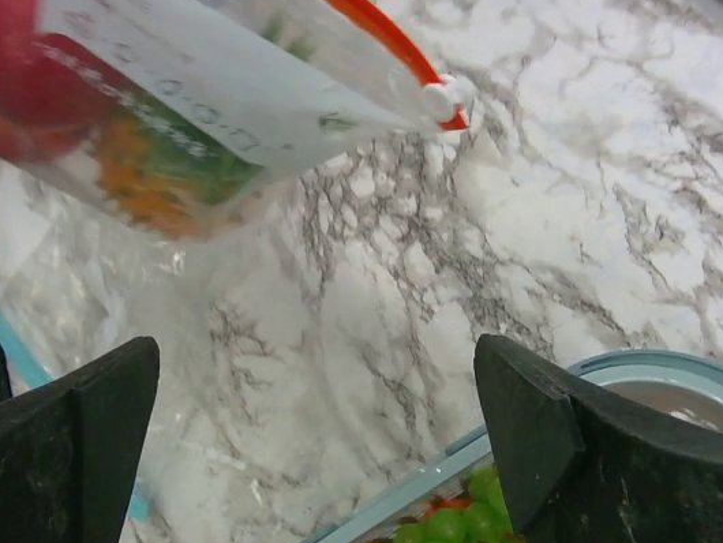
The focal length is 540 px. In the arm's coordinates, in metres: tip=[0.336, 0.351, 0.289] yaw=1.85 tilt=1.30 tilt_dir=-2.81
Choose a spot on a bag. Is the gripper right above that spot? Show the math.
Bag: pixel (164, 82)
Where the gripper would land: (393, 450)
Error right in the image ≈ -0.063 m
Error up in the image ≈ 0.113 m
Image right, in the arm's axes = (cos(yaw), sin(yaw)) = (cos(1.85), sin(1.85)) = (-0.276, 0.961)
Image up, in the arm's axes = (-sin(yaw), cos(yaw)) = (-0.961, -0.276)
Move = error right · image right + error up · image up = -0.063 · (-0.276, 0.961) + 0.113 · (-0.961, -0.276) = (-0.091, -0.092) m
Goal = tip + move = (0.336, 0.351) + (-0.091, -0.092) = (0.245, 0.259) m
Length of the move = √((-0.091)² + (-0.092)²) = 0.129 m
Lined up (within 0.02 m)? 0.129 ≥ 0.02, so no
